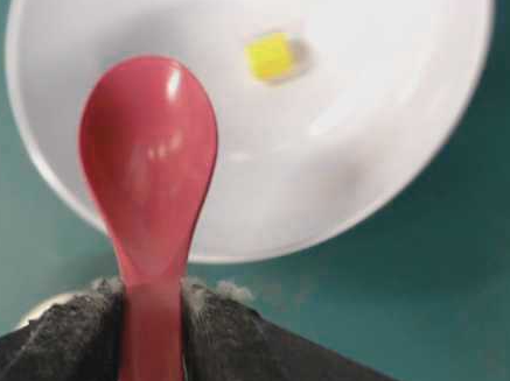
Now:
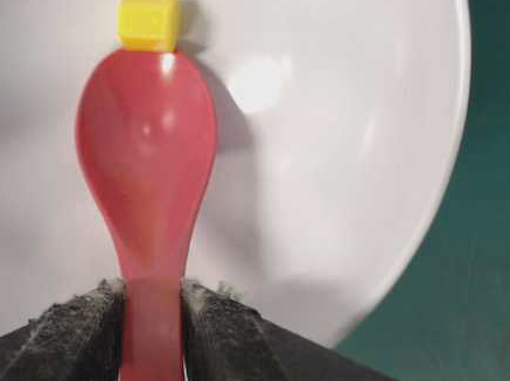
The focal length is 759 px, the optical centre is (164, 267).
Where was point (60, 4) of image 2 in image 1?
[188, 6]
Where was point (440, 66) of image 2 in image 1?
[463, 0]
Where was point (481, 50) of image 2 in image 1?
[507, 34]
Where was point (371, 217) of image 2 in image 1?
[421, 118]
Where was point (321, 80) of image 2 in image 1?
[381, 45]
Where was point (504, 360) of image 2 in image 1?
out of view
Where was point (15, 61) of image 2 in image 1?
[154, 46]
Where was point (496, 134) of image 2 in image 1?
out of view
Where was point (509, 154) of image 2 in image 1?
out of view
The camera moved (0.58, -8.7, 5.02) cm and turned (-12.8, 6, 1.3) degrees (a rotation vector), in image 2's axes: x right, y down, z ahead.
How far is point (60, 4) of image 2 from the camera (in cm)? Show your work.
Same point in image 1: (188, 6)
Lens distortion: small
With the camera's turn undone = (188, 6) rotated by (12.8, -6, -1.3) degrees = (98, -204)
Parallax in y = -204 − 4 = -208 px
Pixels from centre = -204 − 267 = -471 px
Depth = (focal length × move down − pixels from centre × move ahead) ÷ parallax = (759 × (-8.7) − (-471) × 5.02) ÷ (-208) = (-6603.3 − (-2364.42)) ÷ (-208) = -4238.88 ÷ (-208) = 20.4 cm
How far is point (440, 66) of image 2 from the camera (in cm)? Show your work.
Same point in image 1: (463, 0)
Lens distortion: small
With the camera's turn undone = (463, 0) rotated by (12.8, -6, -1.3) degrees = (394, -203)
Parallax in y = -203 − 66 = -269 px
Pixels from centre = -203 − 267 = -470 px
Depth = (focal length × move down − pixels from centre × move ahead) ÷ parallax = (759 × (-8.7) − (-470) × 5.02) ÷ (-269) = (-6603.3 − (-2359.4)) ÷ (-269) = -4243.9 ÷ (-269) = 15.8 cm
